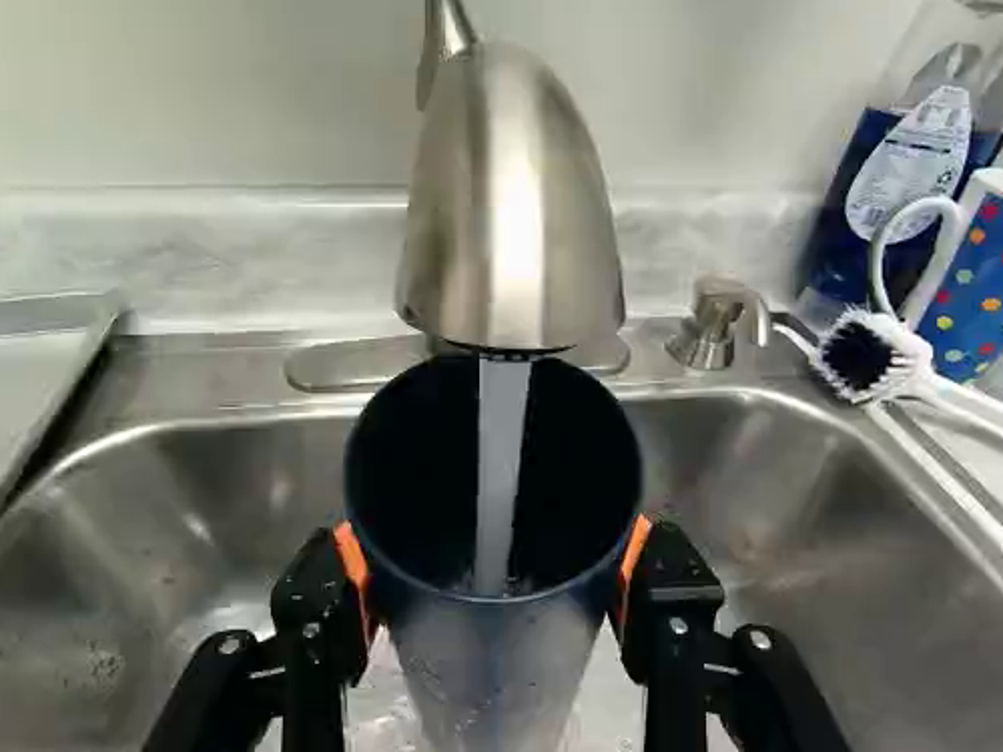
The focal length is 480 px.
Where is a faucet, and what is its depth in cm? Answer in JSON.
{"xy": [705, 339], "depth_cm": 37.4}
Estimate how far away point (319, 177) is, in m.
0.363
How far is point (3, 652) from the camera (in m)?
0.229
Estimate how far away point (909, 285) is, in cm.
35.3
